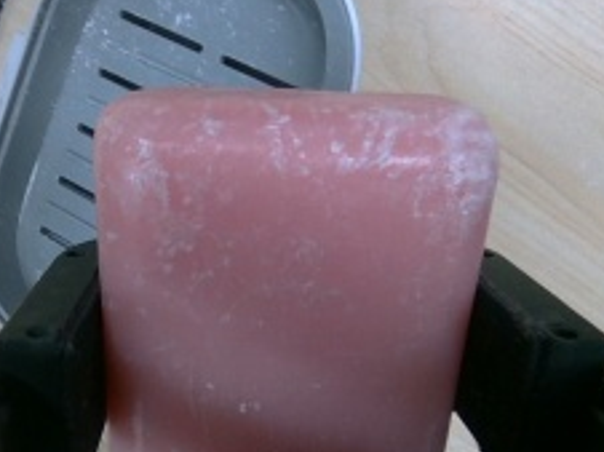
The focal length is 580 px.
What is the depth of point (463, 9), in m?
0.175
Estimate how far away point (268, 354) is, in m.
0.077
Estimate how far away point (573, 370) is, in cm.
7.0
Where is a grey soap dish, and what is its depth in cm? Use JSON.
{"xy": [175, 4], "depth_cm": 16.1}
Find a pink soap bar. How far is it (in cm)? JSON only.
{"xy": [297, 201], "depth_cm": 7.0}
